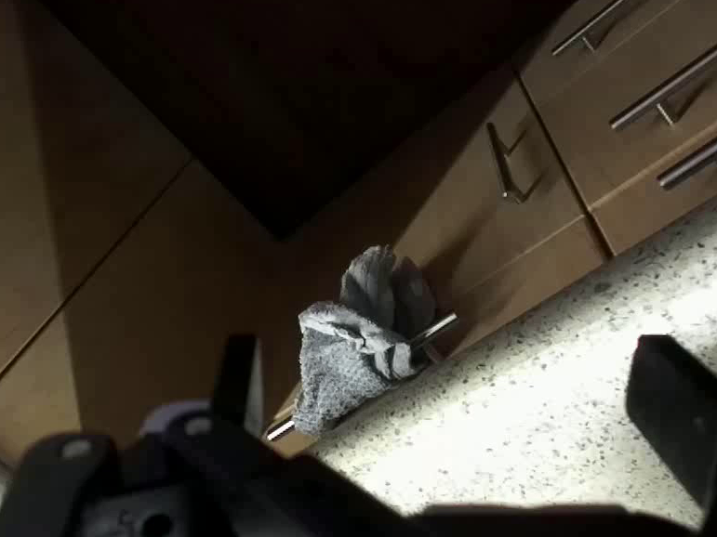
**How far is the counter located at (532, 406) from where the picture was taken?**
43.8 centimetres.

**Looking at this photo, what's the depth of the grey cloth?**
53.5 centimetres.

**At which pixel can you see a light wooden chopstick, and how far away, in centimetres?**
No light wooden chopstick visible.

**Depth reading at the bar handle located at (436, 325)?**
51.3 centimetres.

